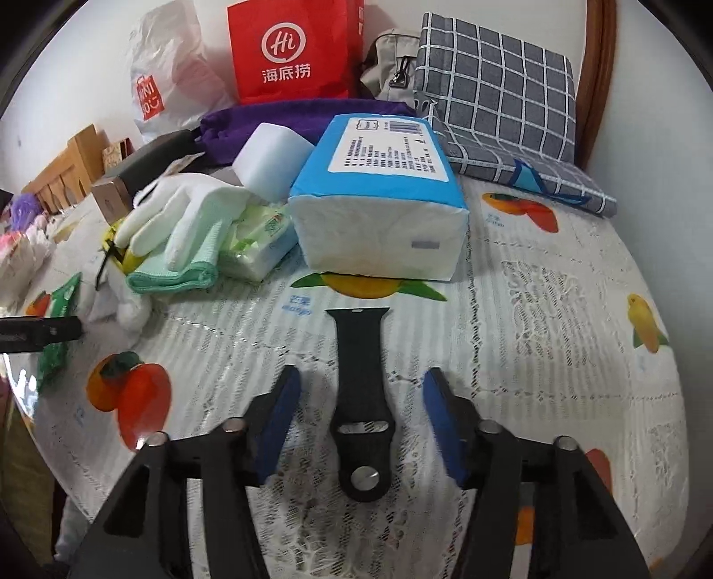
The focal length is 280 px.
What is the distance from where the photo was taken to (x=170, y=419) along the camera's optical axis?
0.340 feet

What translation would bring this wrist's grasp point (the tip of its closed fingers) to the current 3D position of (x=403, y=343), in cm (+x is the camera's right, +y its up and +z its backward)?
(1.9, 1.7, -0.5)

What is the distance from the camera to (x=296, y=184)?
125 mm

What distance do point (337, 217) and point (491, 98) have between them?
0.353 metres

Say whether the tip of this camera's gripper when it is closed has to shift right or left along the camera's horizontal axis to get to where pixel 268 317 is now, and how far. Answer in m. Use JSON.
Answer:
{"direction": "left", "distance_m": 0.051}

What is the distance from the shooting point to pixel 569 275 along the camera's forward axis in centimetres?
16.8

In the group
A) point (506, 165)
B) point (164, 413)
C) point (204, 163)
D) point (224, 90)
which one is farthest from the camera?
point (224, 90)

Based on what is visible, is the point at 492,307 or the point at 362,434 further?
the point at 492,307

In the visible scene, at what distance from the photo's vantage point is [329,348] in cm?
13.2

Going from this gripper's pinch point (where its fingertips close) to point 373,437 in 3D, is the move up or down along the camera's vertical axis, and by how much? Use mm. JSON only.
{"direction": "down", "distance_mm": 20}

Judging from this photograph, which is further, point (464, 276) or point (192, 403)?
point (464, 276)

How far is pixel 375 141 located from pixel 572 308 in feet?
0.576

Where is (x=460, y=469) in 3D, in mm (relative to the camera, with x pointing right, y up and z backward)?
(28, -47, -64)

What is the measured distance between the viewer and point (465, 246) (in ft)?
0.593

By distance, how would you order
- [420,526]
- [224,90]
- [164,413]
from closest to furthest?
[420,526] < [164,413] < [224,90]

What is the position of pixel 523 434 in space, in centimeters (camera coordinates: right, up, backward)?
(7.7, -6.2, -10.3)

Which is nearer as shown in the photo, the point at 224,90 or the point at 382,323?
the point at 382,323

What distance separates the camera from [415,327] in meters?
0.140

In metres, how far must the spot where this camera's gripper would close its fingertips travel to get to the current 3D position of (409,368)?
0.022

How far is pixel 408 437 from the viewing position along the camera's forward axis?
10.6 centimetres

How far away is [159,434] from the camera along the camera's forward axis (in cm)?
6.1

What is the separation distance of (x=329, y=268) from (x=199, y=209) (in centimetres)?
8.5

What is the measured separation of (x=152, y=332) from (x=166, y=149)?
0.214 meters

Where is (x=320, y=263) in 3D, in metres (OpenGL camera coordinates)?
(-0.024, 0.023, -0.154)

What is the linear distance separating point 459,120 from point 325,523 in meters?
0.434

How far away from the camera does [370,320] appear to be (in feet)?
0.464

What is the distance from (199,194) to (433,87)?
336 mm
